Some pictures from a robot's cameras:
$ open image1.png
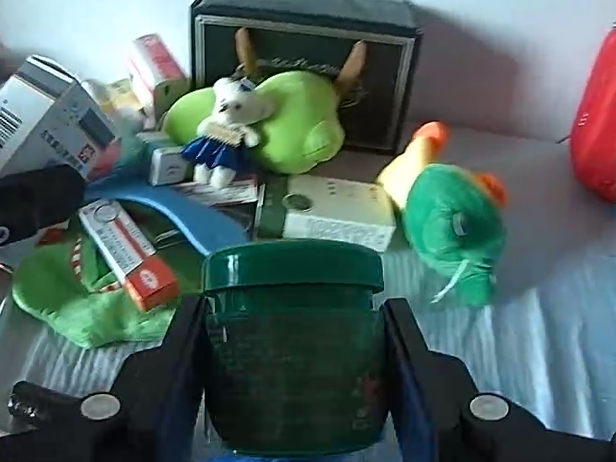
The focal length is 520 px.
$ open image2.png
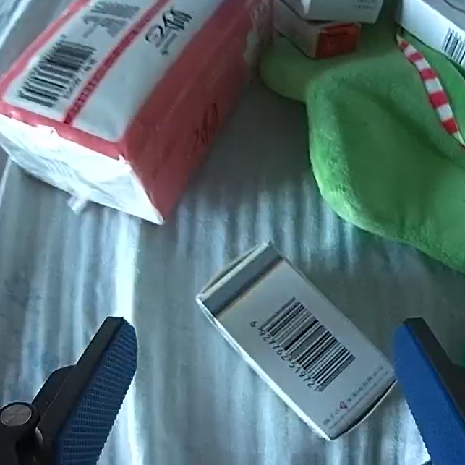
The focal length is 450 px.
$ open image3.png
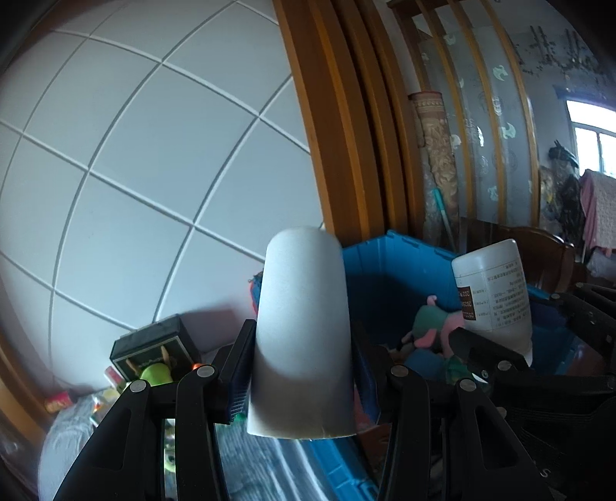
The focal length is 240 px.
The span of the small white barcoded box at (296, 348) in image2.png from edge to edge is 3.1 cm.
